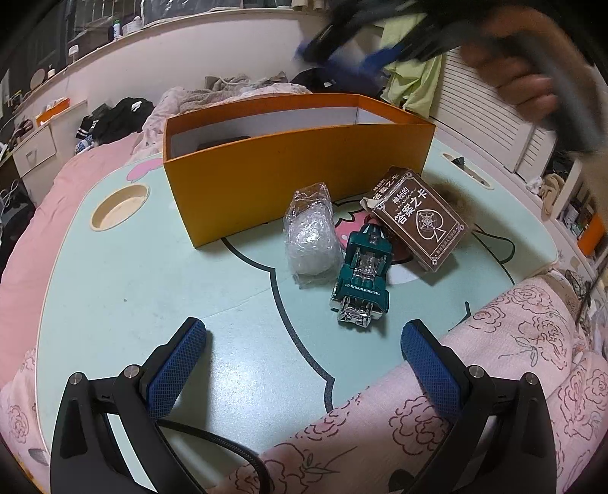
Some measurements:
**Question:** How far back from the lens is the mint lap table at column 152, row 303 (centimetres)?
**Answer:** The depth is 12.4 cm.

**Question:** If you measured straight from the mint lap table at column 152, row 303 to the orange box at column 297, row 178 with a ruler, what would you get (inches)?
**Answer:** Around 5.0 in.

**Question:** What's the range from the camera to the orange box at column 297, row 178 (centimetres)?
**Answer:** 15.4 cm.

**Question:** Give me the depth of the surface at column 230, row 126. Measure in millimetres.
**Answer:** 208 mm.

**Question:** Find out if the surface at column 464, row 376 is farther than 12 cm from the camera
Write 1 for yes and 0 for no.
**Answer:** 0

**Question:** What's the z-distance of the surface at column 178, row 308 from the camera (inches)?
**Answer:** About 4.9 in.

